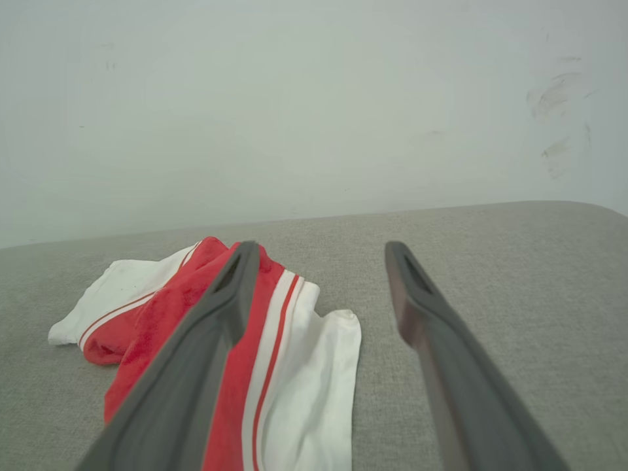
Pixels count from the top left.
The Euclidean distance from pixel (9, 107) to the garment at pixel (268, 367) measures 0.767 meters.
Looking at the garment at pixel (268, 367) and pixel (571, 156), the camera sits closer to the garment at pixel (268, 367).
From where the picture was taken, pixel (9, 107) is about 0.592 meters away.
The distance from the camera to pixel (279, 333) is 0.199 meters.
